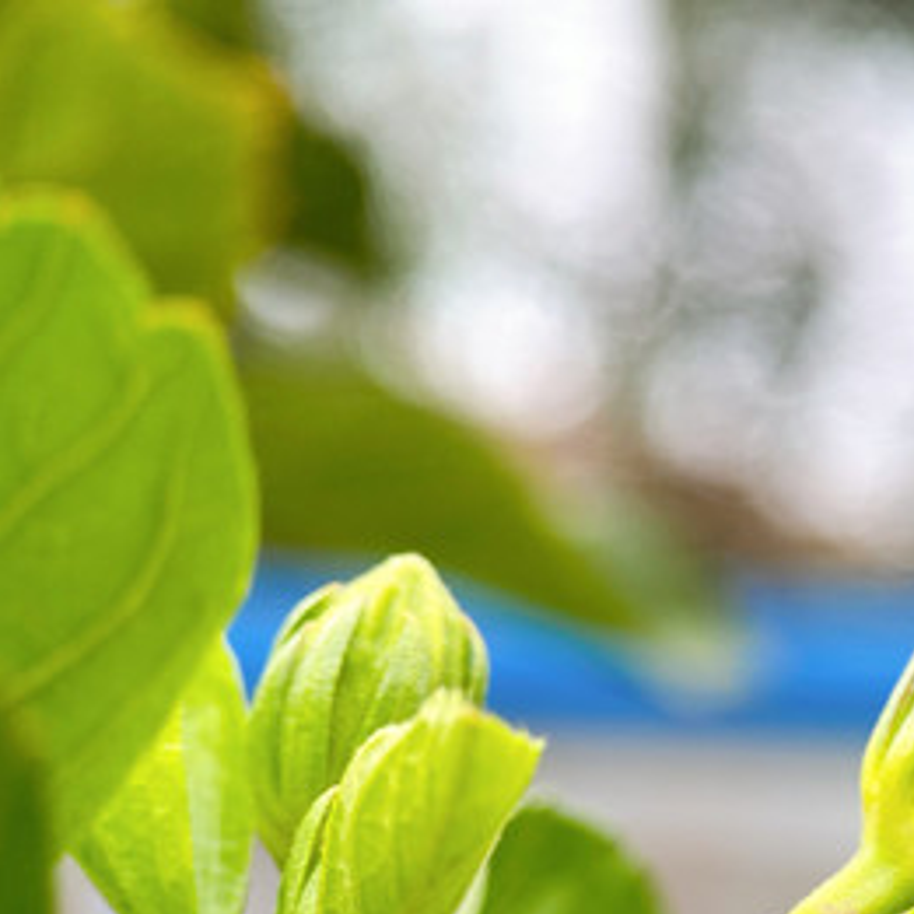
Along the camera's viewing axis, the second small bud at (351,681) is 7.6 inches out.
